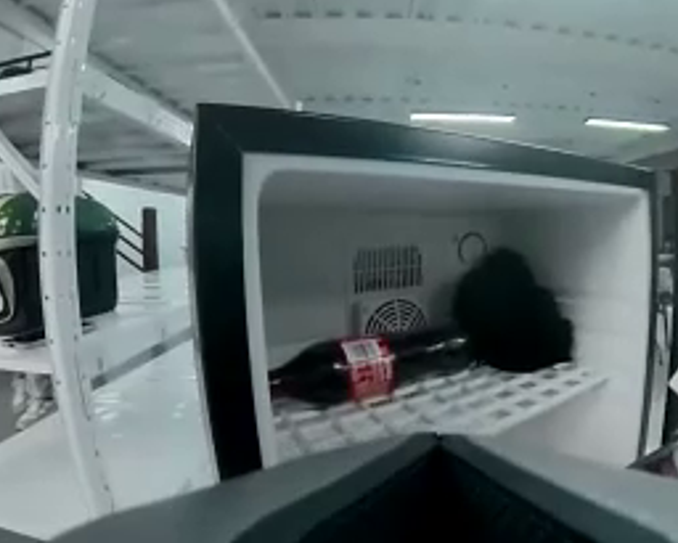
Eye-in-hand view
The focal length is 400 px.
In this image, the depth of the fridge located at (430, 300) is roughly 0.47 m.
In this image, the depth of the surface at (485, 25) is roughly 2.66 m.
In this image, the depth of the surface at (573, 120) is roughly 4.16 m.
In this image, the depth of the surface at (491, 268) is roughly 0.47 m.
